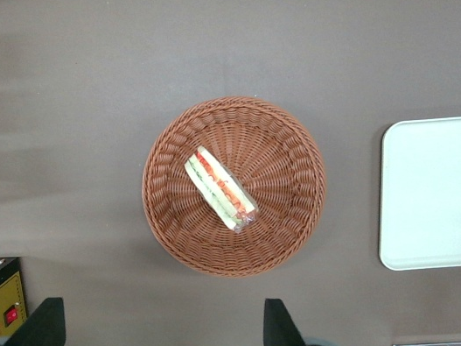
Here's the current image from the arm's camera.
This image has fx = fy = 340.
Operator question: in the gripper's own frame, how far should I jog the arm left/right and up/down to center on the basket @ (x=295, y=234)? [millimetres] Right by 187 mm / down by 80 mm.
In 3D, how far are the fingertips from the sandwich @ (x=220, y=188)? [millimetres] About 353 mm.
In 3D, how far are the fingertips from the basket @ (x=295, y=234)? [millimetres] About 444 mm.
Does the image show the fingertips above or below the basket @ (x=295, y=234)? Below.
